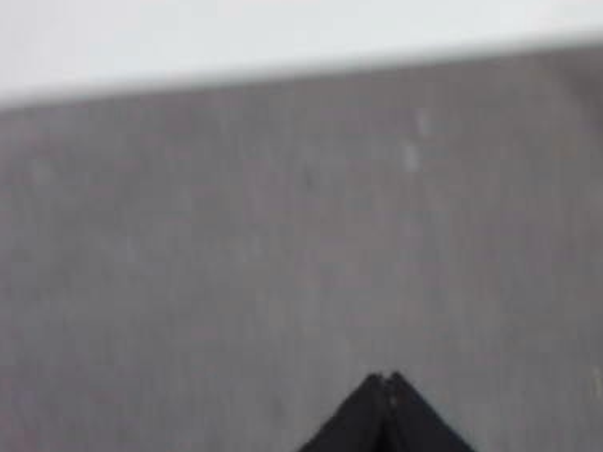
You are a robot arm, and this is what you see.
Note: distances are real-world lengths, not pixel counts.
point (10, 248) to point (123, 258) straight line:
8 cm
point (123, 258) vs point (365, 285) nearer:
point (365, 285)
direct distance point (378, 208)–point (26, 262):
22 cm
depth of point (26, 262):
47 cm
